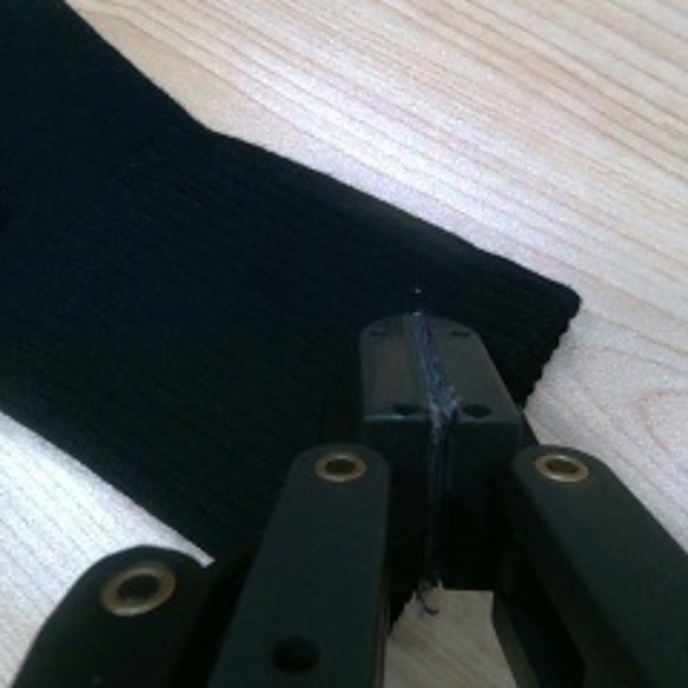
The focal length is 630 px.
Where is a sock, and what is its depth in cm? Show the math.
Position in the image: (75, 262)
Edge pixels: (27, 424), (183, 114)
Size in the image = √((183 − 27)² + (424 − 114)²) = 347 px
Real size ≈ 7.6 cm
Depth = focal length × real size / size in the image = 630 × 7.6 / 347 = 13.8 cm
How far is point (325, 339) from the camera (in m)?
0.11
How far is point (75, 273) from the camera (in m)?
0.13
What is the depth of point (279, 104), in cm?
14.5
